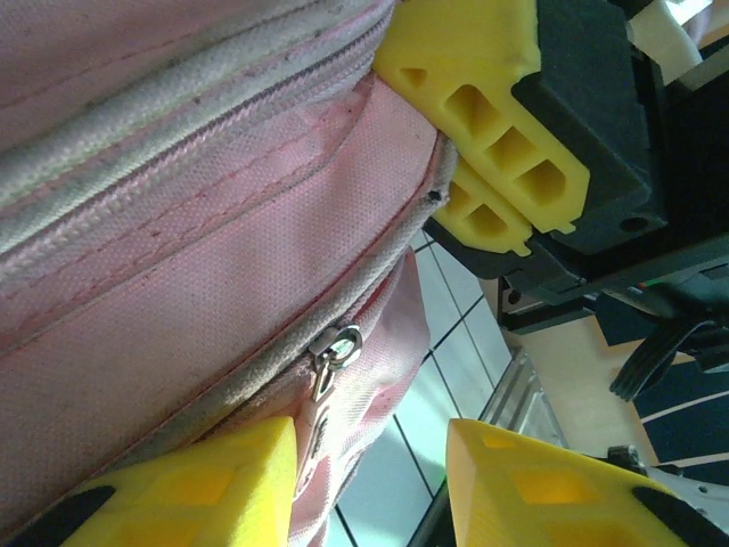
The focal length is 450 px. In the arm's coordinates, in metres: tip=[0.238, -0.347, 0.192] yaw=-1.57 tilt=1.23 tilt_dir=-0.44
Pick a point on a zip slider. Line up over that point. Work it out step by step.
Zip slider: at (337, 347)
Going straight down, the gripper lands at: (330, 447)
Offset right in the image ~ -0.014 m
Offset up in the image ~ 0.016 m
Image right, in the arm's axes = (cos(yaw), sin(yaw)) = (cos(-1.57), sin(-1.57)) = (0.001, -1.000)
Image up, in the arm's axes = (-sin(yaw), cos(yaw)) = (1.000, 0.001)
Move = offset right * image right + offset up * image up = -0.014 * (0.001, -1.000) + 0.016 * (1.000, 0.001) = (0.016, 0.014) m
Goal = tip + move = (0.238, -0.347) + (0.016, 0.014) = (0.254, -0.333) m
Distance to move = sqrt(0.016**2 + 0.014**2) = 0.021 m
Lined up to begin with (within 0.02 m)? 0.021 >= 0.02, so no
